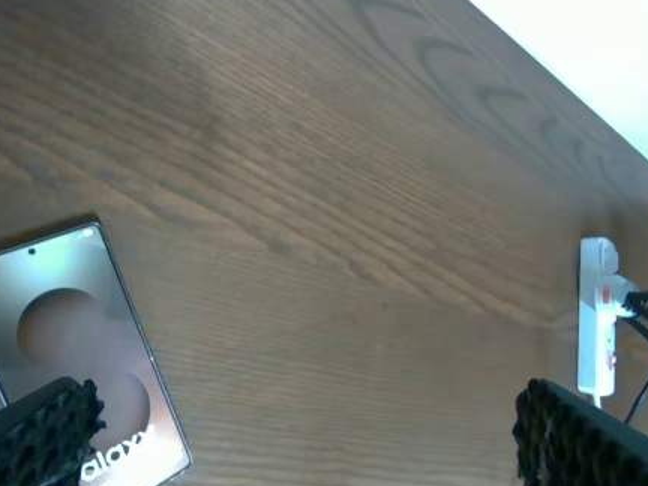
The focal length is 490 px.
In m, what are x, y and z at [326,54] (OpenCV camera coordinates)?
(0.001, -0.163, 0.420)

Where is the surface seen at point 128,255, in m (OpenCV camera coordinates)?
(-0.123, 0.008, 0.301)

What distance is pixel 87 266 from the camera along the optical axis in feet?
0.911

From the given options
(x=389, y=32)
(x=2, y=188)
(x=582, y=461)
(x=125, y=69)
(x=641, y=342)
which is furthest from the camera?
(x=641, y=342)

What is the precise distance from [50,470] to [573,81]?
78.0 cm

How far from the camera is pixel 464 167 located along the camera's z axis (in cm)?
53.2

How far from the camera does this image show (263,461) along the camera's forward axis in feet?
1.141

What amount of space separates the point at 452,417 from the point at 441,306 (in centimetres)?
10.9

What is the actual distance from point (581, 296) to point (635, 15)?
35.2 cm

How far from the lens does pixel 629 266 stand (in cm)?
79.8

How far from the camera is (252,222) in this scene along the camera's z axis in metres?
0.360

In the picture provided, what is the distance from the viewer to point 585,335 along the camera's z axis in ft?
2.161

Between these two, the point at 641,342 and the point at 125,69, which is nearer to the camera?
the point at 125,69

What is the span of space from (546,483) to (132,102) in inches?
12.10

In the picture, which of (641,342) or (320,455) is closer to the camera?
(320,455)

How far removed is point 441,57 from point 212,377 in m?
0.404

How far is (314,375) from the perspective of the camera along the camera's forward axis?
0.383m

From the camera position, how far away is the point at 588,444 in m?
0.076

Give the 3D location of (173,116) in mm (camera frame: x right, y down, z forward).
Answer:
(-103, -87, 327)

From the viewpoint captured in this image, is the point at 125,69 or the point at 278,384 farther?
the point at 278,384

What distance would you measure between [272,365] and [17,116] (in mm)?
231

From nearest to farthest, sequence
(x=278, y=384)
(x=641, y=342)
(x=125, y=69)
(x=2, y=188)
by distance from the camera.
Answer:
(x=2, y=188) → (x=125, y=69) → (x=278, y=384) → (x=641, y=342)

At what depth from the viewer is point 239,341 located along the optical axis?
34.4cm
